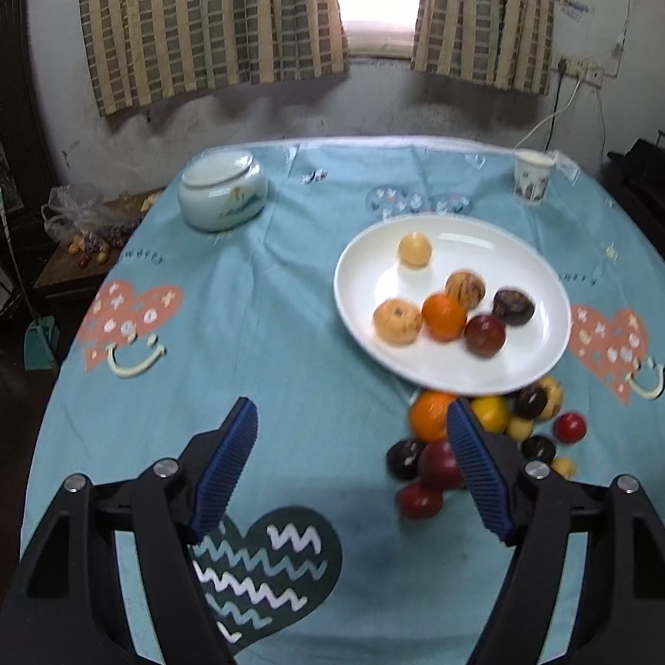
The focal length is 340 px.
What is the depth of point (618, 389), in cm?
27.9
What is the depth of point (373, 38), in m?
0.790
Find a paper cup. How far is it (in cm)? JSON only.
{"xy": [531, 177], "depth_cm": 45.7}
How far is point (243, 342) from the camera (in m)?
0.323
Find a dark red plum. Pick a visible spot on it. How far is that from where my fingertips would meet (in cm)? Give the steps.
Where the fingertips would meet: pixel (349, 402), depth ≈ 13.1 cm
Dark red plum: pixel (485, 336), depth ≈ 28.2 cm
Forward = object depth − fingertip depth = 28.2 − 13.1 = 15.1 cm
Right of the fingertips ≈ 12.0 cm
Down from the fingertips ≈ -1.5 cm
Total distance = √(forward² + right² + down²) = √(15.1² + 12.0² + (-1.5)²) = 19.3 cm
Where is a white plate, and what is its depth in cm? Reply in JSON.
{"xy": [509, 264], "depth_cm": 37.9}
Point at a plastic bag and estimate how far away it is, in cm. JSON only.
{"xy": [80, 235], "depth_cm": 83.8}
